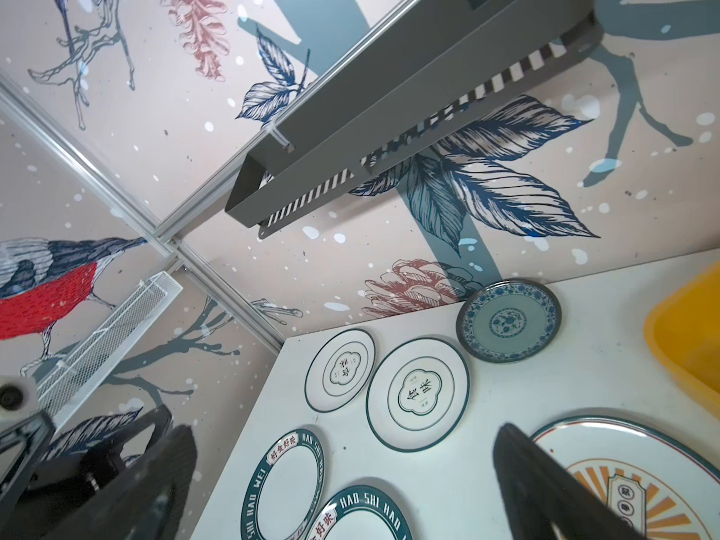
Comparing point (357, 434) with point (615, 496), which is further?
point (357, 434)

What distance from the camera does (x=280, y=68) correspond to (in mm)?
422

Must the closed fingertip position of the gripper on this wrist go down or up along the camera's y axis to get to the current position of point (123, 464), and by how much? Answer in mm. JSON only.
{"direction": "down", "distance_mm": 110}

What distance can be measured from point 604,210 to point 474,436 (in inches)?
13.21

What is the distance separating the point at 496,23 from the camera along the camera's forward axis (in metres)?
0.20

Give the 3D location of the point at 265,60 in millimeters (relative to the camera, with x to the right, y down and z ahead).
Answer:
(-135, -278, 419)

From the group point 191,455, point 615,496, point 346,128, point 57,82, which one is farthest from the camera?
point 57,82

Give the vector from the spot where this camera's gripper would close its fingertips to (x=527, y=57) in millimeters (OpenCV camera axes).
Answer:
(133, -200, 140)

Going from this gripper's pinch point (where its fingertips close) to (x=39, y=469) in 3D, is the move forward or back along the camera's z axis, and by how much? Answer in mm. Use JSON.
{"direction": "forward", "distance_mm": 123}

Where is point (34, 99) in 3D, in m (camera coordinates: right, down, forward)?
(-0.636, -0.312, 0.556)

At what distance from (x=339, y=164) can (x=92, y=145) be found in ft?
2.06

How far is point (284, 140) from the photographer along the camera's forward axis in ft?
1.41

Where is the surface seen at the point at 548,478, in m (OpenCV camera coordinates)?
(0.044, 0.046, 0.074)

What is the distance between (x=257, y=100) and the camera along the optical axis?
45.9cm

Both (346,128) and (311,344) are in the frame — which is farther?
(311,344)

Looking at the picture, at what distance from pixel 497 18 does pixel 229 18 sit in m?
0.37

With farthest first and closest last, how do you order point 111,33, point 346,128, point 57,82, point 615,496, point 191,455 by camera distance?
point 57,82 > point 111,33 > point 615,496 > point 346,128 > point 191,455

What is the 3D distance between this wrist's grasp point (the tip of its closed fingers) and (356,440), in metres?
0.47

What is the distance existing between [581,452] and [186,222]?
2.358 feet

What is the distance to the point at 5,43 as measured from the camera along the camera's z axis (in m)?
0.49

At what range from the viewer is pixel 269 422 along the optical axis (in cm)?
66.7

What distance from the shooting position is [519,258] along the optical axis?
51.2 centimetres

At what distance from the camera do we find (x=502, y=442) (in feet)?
0.30

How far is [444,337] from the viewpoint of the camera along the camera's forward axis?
547mm

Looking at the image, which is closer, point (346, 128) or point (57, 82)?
point (346, 128)

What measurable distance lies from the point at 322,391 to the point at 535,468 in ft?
1.95

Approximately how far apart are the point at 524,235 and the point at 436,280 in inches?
6.58
